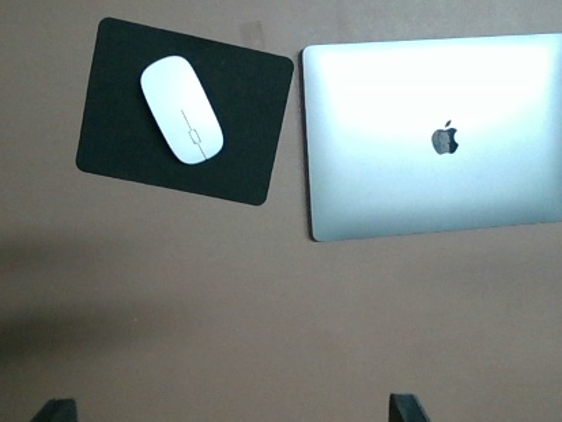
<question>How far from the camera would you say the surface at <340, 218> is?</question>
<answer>~58.5 cm.</answer>
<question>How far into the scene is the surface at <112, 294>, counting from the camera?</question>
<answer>~58.0 cm.</answer>
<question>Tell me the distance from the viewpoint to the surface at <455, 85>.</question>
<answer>~57.4 cm.</answer>
